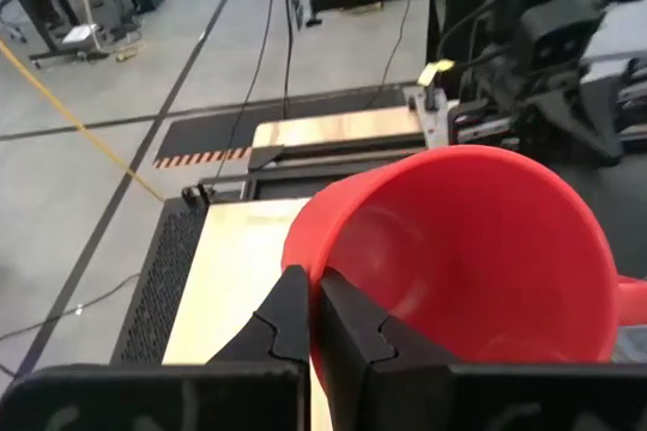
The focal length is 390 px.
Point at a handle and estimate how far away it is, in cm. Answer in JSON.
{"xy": [635, 289], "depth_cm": 11.0}
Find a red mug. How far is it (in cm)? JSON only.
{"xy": [457, 231], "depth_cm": 14.7}
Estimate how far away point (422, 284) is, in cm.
16.8
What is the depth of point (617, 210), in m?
0.48
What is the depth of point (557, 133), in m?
0.33
